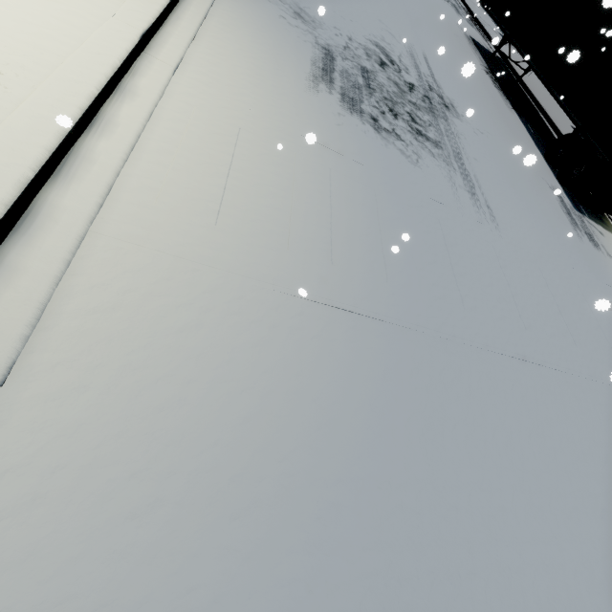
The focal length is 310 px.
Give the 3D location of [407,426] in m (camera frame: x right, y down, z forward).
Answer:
(1.02, 1.21, 3.07)

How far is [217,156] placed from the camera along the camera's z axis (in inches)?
146

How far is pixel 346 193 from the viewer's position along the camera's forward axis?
4559 millimetres

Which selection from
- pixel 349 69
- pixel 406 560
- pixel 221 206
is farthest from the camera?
pixel 349 69

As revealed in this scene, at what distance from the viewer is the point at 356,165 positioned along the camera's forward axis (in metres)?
5.07

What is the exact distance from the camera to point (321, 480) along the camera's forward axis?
97.0 inches

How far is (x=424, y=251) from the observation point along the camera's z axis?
4.76m

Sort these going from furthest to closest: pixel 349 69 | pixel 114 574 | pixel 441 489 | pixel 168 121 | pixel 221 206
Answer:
pixel 349 69 → pixel 168 121 → pixel 221 206 → pixel 441 489 → pixel 114 574

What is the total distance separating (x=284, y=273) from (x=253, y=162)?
1704 mm

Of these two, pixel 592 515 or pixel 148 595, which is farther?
pixel 592 515

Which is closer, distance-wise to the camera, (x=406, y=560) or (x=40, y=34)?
(x=406, y=560)

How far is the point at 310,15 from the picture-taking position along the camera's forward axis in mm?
7582

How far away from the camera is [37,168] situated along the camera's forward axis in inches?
93.0

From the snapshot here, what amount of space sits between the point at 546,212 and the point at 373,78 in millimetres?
5911

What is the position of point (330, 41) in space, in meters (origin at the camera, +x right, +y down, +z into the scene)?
(0.59, -6.35, 7.35)

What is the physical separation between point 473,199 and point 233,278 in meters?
6.01

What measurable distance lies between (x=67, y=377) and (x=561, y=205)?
41.5 feet

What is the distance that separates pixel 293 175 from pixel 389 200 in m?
1.76

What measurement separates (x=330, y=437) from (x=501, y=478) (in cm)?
211

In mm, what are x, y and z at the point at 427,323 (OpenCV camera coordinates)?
(1581, 229, 3969)

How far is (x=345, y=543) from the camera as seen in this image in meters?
2.33

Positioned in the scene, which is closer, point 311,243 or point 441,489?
point 441,489

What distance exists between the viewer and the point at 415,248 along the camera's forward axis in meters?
4.69
